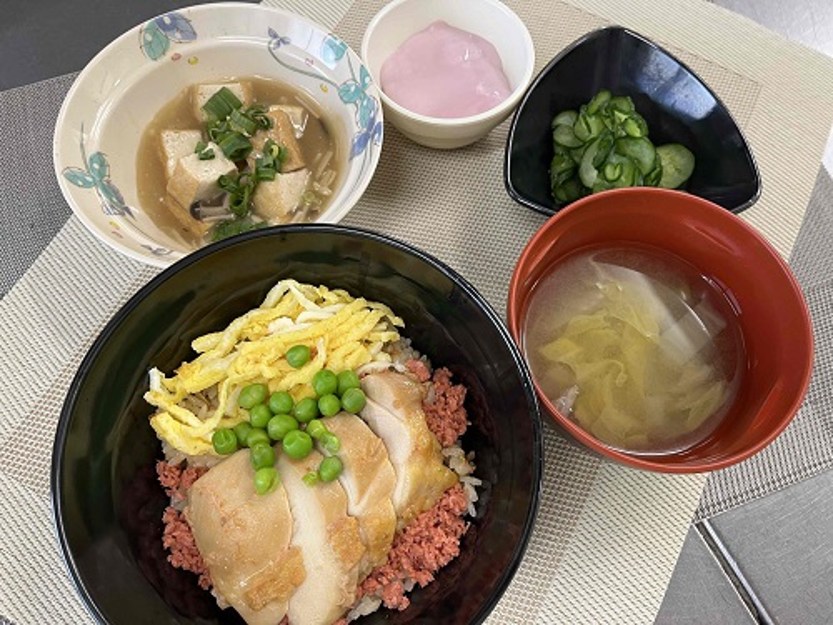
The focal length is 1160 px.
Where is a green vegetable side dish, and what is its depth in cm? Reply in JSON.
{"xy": [610, 150], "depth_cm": 51.7}
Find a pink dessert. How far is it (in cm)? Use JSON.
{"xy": [445, 74], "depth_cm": 55.6}
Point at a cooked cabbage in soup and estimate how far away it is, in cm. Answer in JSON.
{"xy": [633, 347], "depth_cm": 49.3}
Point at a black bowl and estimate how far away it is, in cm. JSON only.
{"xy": [650, 97], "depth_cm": 54.5}
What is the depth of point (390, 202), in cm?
55.9
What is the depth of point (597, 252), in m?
0.505
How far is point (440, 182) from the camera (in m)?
0.564
